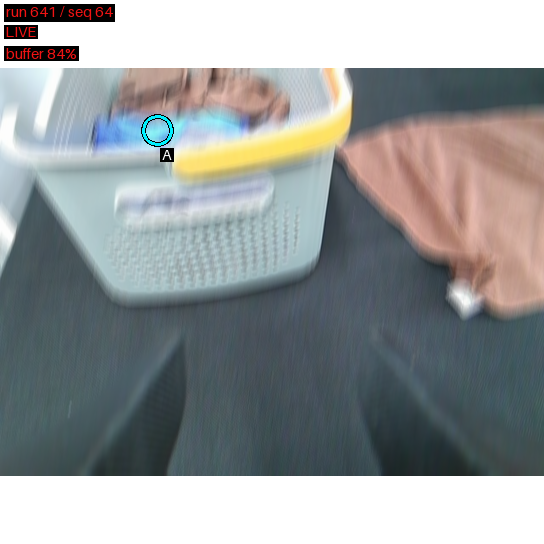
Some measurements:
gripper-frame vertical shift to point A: Up by 0.034 meters
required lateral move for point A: Left
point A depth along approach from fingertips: 0.385 meters
